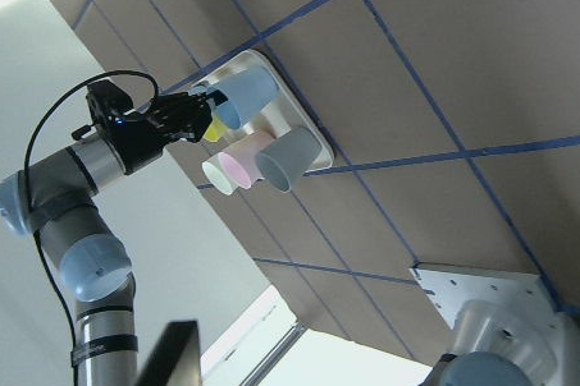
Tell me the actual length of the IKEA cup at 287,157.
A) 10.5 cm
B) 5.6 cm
A)
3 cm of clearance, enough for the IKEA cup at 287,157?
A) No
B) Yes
A)
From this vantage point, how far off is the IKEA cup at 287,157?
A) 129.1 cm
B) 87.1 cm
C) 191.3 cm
B)
